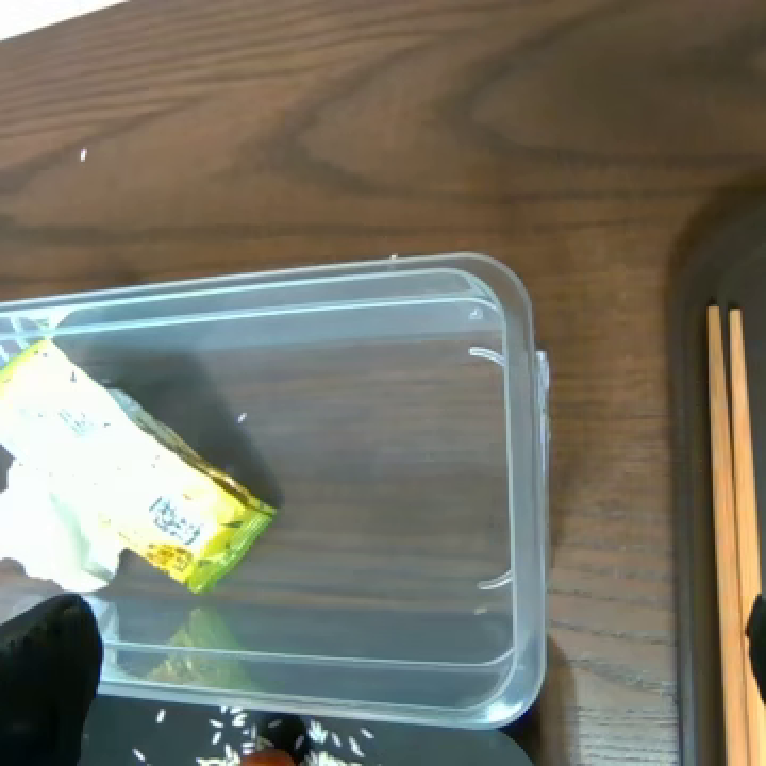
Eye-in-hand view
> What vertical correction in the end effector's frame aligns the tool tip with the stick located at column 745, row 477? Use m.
down: 0.071m
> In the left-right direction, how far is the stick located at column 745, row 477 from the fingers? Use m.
right: 0.119m
